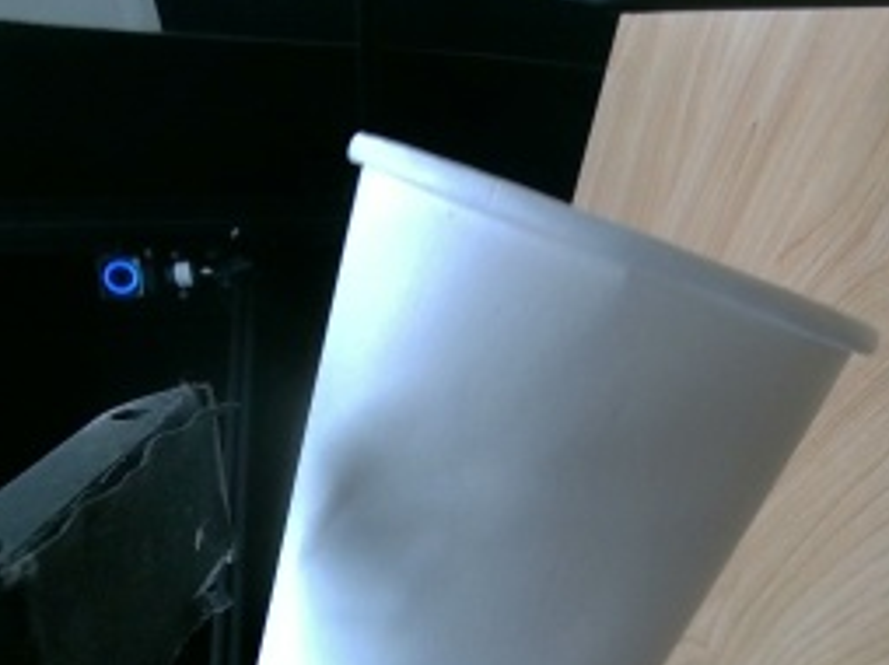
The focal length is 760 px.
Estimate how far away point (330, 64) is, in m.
1.247
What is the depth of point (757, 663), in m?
0.356
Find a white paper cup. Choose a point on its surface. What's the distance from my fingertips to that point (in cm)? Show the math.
Where the fingertips would meet: pixel (572, 418), depth ≈ 11.2 cm
White paper cup: pixel (572, 386), depth ≈ 8.2 cm
Ahead = object depth - fingertip depth = 8.2 - 11.2 = -3.0 cm
Right of the fingertips ≈ -0.2 cm
Down from the fingertips ≈ -0.5 cm
Straight-line distance = √(ahead² + right² + down²) = √((-3.0)² + (-0.2)² + (-0.5)²) = 3.0 cm
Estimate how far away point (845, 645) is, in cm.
28.8
